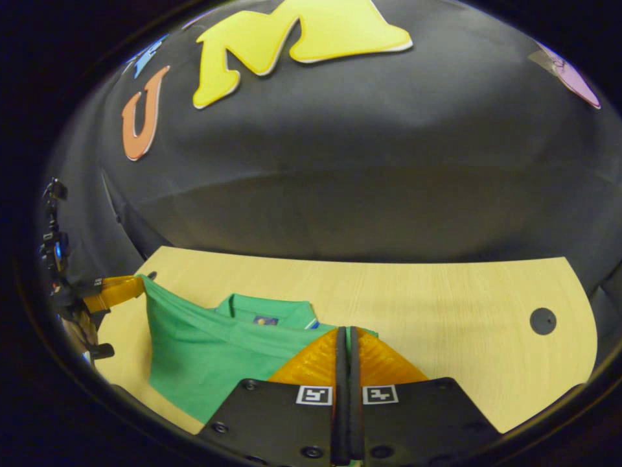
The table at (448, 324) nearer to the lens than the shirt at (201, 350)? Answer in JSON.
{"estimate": true}

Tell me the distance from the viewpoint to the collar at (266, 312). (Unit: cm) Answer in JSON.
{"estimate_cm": 29.6}

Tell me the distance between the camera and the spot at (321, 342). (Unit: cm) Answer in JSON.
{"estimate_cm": 11.4}

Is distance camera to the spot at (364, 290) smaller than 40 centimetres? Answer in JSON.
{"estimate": true}

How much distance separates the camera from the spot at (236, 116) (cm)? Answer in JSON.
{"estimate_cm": 25.2}

